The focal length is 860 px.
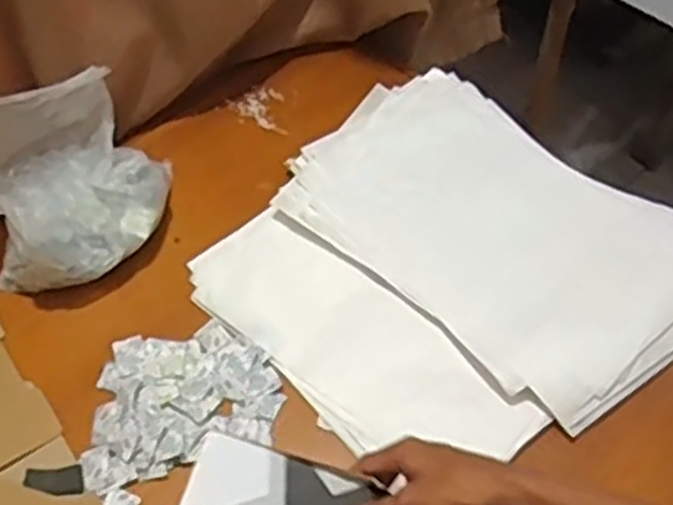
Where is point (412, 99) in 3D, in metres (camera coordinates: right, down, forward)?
(0.088, -0.177, 1.010)

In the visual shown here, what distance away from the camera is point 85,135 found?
3.023 ft

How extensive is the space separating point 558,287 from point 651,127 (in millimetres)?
1209

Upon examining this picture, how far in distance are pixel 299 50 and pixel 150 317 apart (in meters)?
0.422

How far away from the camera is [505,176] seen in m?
0.952

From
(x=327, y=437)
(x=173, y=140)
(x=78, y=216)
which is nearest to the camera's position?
(x=327, y=437)

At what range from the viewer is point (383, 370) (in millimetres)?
826

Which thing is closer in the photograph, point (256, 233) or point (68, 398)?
point (68, 398)

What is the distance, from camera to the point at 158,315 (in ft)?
2.889

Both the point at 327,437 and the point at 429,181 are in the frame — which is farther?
the point at 429,181

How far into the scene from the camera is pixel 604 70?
1.944 meters

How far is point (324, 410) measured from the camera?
808 mm

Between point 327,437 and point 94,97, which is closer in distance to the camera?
point 327,437

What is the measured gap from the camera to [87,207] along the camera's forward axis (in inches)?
34.54

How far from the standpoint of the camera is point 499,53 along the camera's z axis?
2.036 m

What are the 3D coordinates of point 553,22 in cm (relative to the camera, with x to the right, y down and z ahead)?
(32.8, -34.9, 133.4)

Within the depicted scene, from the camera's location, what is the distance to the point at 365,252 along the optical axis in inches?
35.39

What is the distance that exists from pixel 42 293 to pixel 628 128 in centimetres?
149.3

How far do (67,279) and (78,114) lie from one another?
183mm

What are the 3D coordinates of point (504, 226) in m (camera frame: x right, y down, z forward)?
(0.177, -0.027, 0.919)

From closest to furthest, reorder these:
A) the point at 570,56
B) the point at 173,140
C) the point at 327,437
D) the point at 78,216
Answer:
the point at 327,437 < the point at 78,216 < the point at 173,140 < the point at 570,56

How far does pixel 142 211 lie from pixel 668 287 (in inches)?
20.89

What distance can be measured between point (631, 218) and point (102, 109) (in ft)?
1.862
